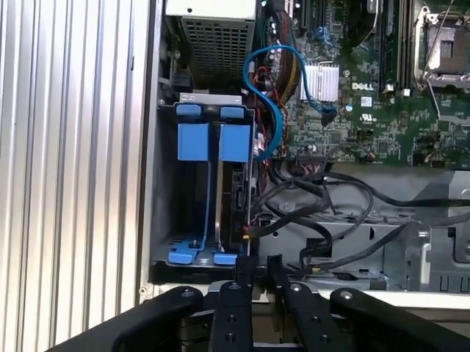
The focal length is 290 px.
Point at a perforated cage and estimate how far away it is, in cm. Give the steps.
Position in the image: (221, 43)
Opposite edges: (191, 47), (249, 50)
Span in the image = sqrt((249 - 191)^2 + (50 - 47)^2) = 58 px
Actual span ≈ 4.8 cm
Distance from the camera = focal length * actual span / span in the image = 290 * 4.8 / 58 = 24.0 cm
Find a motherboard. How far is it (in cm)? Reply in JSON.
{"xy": [402, 105], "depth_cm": 35.0}
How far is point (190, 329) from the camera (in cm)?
9.6
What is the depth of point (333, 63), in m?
0.34
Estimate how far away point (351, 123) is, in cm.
34.7
